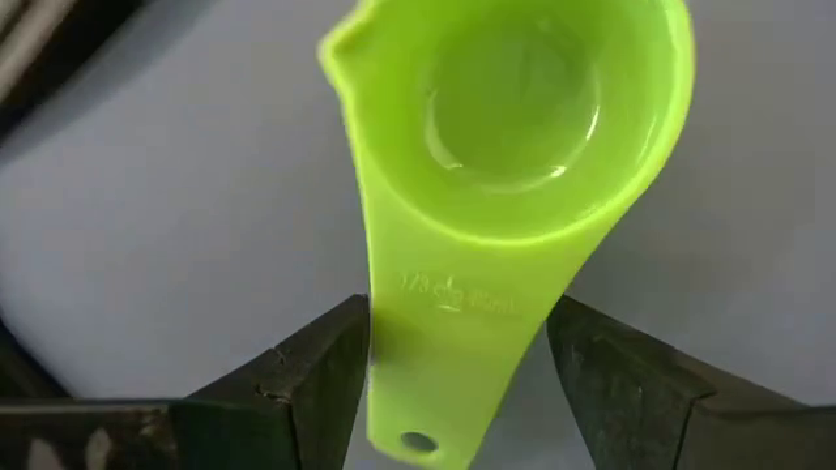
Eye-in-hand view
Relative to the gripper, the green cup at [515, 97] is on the right.
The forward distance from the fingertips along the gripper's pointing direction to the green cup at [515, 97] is 17 millimetres.
